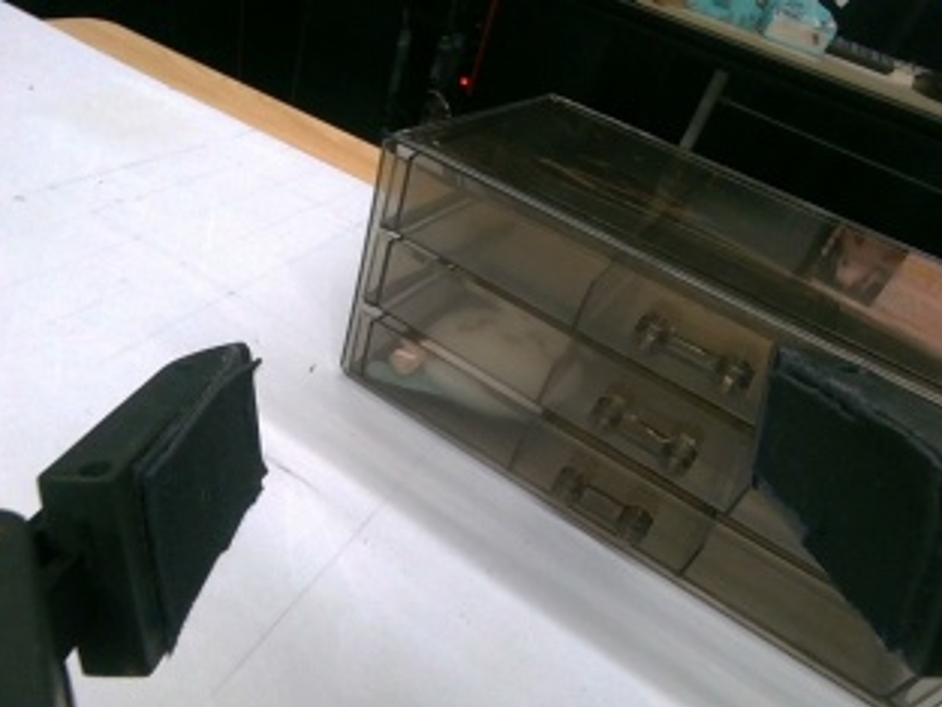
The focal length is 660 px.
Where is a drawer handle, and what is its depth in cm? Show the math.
Location: (672, 443)
Edges: (597, 402), (694, 462)
Size in the image = sqrt((694 - 597)^2 + (462 - 402)^2) = 114 px
Physical size: about 3.5 cm
Depth = focal length * physical size / size in the image = 660 * 3.5 / 114 = 20.3 cm
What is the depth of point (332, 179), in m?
0.413
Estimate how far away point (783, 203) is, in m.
0.284
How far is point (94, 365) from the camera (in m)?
0.243
